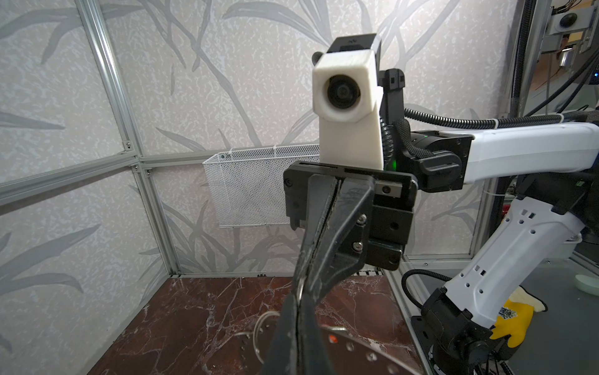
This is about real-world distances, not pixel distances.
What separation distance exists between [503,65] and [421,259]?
53.5 centimetres

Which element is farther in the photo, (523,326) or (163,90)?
(163,90)

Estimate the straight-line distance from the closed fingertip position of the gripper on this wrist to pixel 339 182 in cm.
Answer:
8.5

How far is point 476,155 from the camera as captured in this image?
0.249 m

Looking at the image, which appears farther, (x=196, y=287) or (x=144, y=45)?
(x=196, y=287)

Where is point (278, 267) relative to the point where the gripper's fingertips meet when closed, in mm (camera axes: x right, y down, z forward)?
(-73, 218, 660)

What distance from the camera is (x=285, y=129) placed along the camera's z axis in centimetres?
59.5

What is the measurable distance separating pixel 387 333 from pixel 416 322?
72 mm

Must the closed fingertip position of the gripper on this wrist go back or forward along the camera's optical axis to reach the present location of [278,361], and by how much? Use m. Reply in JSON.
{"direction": "back", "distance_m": 0.033}

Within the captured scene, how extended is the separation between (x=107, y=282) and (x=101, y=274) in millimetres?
29

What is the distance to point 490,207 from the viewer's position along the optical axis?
1.946 feet

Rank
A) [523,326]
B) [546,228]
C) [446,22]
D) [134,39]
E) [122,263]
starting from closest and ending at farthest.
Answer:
1. [546,228]
2. [523,326]
3. [446,22]
4. [134,39]
5. [122,263]

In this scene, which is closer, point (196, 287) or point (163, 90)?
point (163, 90)

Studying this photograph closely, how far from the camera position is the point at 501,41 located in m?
0.497

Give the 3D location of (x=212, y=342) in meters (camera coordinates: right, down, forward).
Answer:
(-0.201, 0.341, 0.492)

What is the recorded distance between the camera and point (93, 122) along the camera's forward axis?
1.744 ft

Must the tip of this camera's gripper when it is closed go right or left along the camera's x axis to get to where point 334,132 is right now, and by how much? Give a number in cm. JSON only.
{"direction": "right", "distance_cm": 2.8}

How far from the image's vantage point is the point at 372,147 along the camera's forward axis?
152mm

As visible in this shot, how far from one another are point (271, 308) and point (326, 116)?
22.02 inches

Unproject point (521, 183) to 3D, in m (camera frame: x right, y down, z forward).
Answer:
(0.348, -0.004, 0.328)

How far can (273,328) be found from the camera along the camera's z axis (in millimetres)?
494

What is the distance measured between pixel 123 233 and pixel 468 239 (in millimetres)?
1040

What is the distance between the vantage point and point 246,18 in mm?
517

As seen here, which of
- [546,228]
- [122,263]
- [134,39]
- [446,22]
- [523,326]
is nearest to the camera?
[546,228]

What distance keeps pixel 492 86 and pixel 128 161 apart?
0.985m

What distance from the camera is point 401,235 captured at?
0.509 ft

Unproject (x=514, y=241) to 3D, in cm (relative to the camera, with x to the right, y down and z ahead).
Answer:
(33.2, 7.8, 32.2)
